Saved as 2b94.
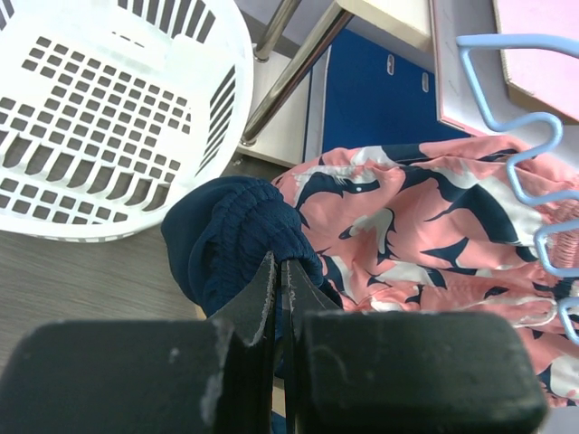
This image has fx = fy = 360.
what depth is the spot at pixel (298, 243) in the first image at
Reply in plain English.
Somewhere near 5.9 inches.
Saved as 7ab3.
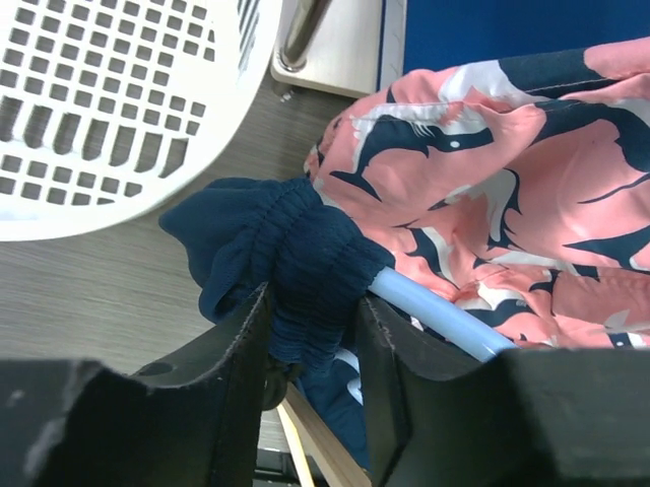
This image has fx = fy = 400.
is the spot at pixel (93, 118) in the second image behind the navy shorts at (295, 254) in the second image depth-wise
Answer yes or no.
Yes
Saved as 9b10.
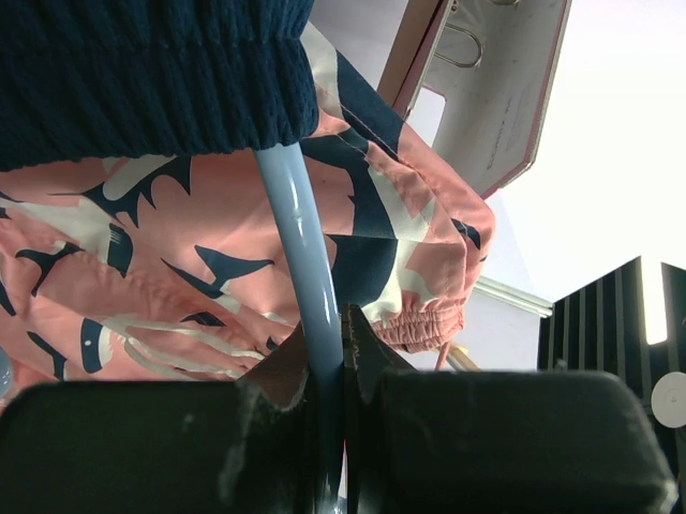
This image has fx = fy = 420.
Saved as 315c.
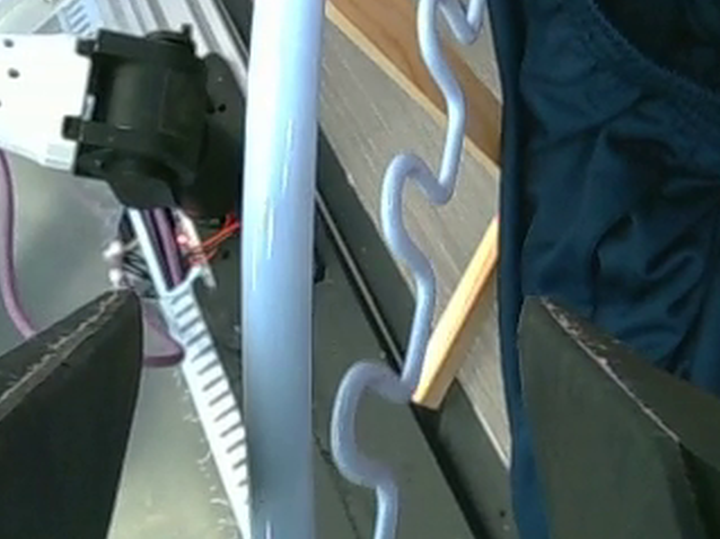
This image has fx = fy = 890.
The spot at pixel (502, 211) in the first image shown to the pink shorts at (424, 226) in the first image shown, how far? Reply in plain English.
~2.5 inches
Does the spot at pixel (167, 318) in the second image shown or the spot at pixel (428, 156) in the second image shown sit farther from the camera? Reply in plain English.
I think the spot at pixel (167, 318) in the second image shown.
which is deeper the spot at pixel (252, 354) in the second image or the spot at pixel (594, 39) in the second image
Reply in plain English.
The spot at pixel (594, 39) in the second image is the farther one.
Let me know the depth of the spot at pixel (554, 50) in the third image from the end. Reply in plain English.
17.0 inches, roughly.
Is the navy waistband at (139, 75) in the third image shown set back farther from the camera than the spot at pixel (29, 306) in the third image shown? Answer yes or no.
No
